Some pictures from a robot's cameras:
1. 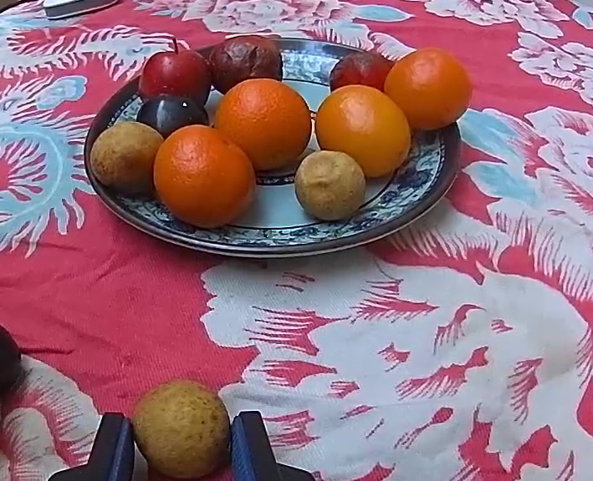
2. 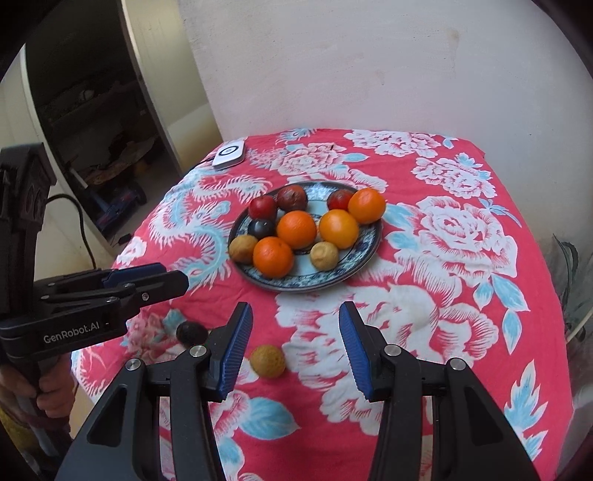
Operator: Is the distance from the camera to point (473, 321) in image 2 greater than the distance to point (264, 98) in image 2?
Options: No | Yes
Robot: No
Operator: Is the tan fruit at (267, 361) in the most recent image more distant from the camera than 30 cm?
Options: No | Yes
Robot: No
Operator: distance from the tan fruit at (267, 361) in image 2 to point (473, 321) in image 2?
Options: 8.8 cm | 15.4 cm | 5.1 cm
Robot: 15.4 cm
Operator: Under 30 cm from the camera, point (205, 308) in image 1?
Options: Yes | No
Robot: Yes
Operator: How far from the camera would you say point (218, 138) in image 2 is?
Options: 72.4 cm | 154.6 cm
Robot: 154.6 cm
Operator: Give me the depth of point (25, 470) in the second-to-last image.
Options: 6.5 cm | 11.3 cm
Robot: 11.3 cm
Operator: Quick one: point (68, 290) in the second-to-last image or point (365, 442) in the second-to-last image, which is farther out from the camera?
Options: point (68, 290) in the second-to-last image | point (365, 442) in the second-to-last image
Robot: point (68, 290) in the second-to-last image
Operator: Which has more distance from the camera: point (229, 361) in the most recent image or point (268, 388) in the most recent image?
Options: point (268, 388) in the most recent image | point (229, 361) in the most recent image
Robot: point (268, 388) in the most recent image
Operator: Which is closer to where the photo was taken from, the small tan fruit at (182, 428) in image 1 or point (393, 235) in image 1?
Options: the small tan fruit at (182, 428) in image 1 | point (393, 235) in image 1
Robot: the small tan fruit at (182, 428) in image 1
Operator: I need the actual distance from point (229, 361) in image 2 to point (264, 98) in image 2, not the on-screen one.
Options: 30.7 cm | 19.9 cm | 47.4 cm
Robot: 47.4 cm
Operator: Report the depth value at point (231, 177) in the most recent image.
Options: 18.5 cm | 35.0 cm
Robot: 35.0 cm
